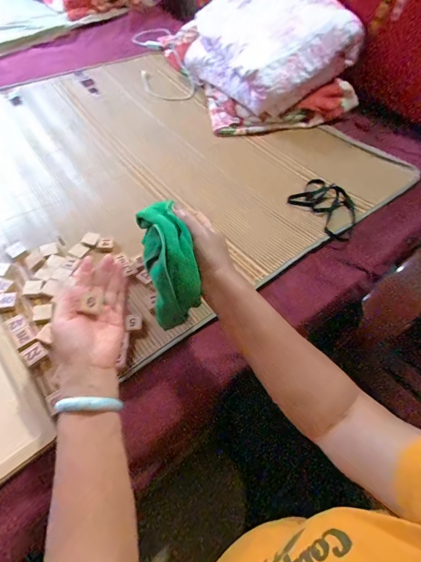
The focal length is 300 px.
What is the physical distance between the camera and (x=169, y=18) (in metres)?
1.338

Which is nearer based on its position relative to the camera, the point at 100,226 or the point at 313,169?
the point at 100,226

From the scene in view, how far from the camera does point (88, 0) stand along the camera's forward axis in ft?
4.177

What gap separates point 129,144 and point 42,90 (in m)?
0.362

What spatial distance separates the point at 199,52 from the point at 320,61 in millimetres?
374

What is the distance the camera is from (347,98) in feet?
2.645

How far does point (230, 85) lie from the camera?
0.874 metres

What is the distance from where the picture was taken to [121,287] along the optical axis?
43.3 centimetres

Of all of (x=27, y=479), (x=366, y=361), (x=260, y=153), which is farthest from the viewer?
(x=260, y=153)

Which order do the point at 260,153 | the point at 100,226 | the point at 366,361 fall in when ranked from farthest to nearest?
1. the point at 260,153
2. the point at 366,361
3. the point at 100,226

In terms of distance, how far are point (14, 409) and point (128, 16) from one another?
1.607m

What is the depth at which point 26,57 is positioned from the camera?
97.5 centimetres

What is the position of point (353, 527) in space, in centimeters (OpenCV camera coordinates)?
(12.8, 21.9, 26.4)

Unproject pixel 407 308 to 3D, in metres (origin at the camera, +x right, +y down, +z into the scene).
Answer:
(0.404, 0.057, 0.609)

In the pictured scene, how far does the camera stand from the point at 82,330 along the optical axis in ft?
1.232

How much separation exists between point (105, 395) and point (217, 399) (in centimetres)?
17.5

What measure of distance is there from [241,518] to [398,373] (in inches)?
19.45

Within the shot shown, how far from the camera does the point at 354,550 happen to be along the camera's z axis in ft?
0.789

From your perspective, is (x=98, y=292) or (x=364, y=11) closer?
(x=98, y=292)

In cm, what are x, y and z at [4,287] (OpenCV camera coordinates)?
(-35.2, 1.1, 50.7)

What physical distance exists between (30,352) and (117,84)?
91.5 cm

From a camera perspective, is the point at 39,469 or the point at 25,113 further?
the point at 25,113

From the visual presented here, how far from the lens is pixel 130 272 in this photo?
54.1 cm
